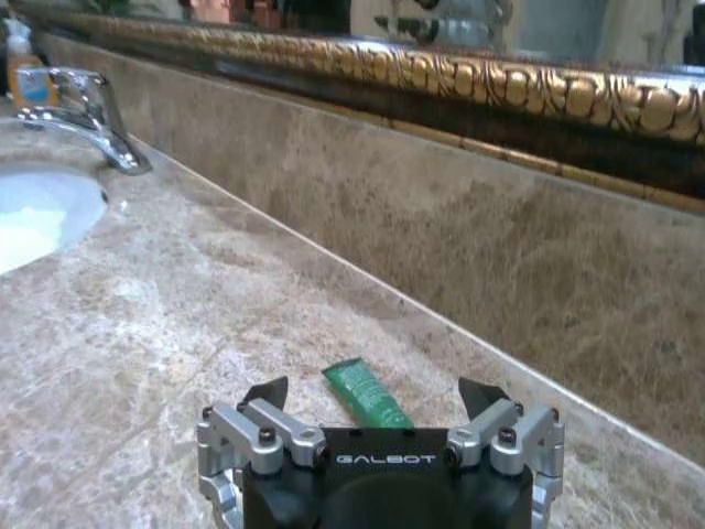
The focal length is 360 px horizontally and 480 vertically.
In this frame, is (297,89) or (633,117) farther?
(297,89)

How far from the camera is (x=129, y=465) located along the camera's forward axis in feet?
0.773

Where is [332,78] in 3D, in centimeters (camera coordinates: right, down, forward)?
(-2.4, -14.4, 35.4)

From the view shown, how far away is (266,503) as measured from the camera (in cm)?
10.8

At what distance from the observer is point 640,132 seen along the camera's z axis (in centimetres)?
20.6

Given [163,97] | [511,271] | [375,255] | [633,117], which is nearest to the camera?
[633,117]

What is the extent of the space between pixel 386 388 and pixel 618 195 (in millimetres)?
182

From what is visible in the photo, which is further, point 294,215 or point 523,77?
point 294,215

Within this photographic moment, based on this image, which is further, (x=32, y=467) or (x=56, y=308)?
(x=56, y=308)

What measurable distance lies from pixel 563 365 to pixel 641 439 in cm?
6.0

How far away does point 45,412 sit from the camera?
0.264 m

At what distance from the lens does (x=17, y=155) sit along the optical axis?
0.699 m

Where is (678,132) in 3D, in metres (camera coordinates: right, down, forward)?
(0.177, -0.057, 0.195)

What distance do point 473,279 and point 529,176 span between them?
0.082m

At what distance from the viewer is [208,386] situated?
0.285m

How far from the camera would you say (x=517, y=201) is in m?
0.273

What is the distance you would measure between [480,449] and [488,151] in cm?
20.0

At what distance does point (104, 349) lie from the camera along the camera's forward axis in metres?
0.312

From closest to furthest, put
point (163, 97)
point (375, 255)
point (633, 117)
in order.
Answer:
point (633, 117) → point (375, 255) → point (163, 97)

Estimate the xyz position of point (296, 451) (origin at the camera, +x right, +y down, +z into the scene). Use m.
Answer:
(-0.020, 0.046, 0.123)

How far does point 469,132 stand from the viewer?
28.3 centimetres

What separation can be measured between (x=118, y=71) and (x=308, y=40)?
0.602 meters

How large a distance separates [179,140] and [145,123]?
140 millimetres
